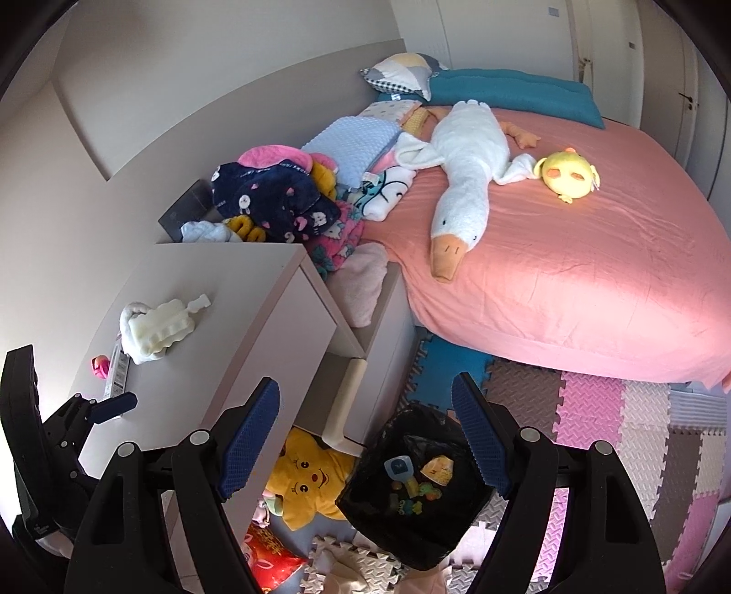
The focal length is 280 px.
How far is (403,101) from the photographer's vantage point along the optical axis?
122.5 cm

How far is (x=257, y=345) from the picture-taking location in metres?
0.305

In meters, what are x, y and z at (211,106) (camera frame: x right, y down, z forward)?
(-0.449, -0.585, 0.568)

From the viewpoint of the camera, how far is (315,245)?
24.85 inches

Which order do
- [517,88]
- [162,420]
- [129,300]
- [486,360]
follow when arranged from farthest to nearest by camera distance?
[517,88] → [486,360] → [129,300] → [162,420]

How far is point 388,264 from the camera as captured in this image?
0.728 metres

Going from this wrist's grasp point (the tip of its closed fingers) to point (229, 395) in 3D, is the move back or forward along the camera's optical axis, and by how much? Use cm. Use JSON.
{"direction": "forward", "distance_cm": 14.0}

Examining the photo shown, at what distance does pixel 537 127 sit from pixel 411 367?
1286mm

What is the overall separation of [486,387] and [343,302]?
0.599 metres

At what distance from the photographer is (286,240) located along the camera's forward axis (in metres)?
0.575

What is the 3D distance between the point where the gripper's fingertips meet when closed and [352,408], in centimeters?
48.7

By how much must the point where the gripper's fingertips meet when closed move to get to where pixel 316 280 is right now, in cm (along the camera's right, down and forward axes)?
(-7.1, -7.5, 26.8)

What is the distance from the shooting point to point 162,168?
510mm

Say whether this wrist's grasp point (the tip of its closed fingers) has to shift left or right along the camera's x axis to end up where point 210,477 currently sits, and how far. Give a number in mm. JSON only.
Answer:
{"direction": "left", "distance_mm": 45}

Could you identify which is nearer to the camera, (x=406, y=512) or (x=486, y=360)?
(x=406, y=512)

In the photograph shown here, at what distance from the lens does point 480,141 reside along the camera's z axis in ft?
2.317

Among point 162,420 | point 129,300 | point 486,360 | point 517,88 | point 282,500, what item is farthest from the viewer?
point 517,88

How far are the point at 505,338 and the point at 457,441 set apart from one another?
340 millimetres

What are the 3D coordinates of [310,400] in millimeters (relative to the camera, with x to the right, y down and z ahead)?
(-119, 203, 577)

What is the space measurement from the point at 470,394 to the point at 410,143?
3.097 feet

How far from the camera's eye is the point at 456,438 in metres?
0.707

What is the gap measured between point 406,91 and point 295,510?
202.4cm

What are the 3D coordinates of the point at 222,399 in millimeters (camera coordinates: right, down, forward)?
(-153, 99, 260)

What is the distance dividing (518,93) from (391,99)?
0.770 meters

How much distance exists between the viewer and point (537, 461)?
5.9 centimetres

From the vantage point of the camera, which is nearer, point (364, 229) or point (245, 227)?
point (245, 227)

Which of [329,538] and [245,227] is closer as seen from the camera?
[245,227]
